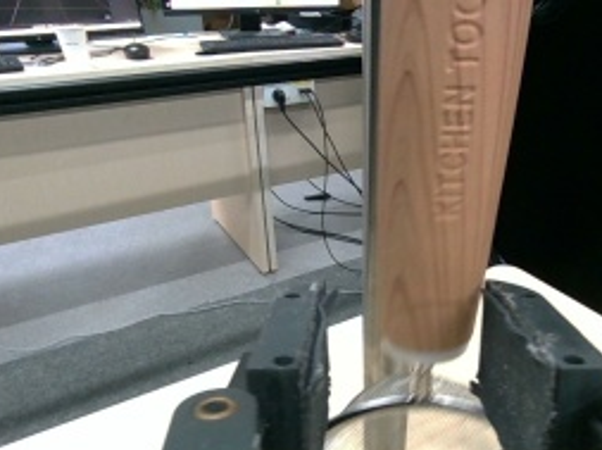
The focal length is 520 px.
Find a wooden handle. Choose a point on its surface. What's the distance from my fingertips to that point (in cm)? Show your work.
Where the fingertips would meet: pixel (408, 320), depth ≈ 11.4 cm
Wooden handle: pixel (450, 41), depth ≈ 7.8 cm
Forward = object depth - fingertip depth = 7.8 - 11.4 = -3.6 cm
Right of the fingertips ≈ 0.4 cm
Down from the fingertips ≈ -4.5 cm
Total distance = √(forward² + right² + down²) = √((-3.6)² + 0.4² + (-4.5)²) = 5.8 cm
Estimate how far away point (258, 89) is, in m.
1.551
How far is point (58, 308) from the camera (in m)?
1.706
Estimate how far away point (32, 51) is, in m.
1.486
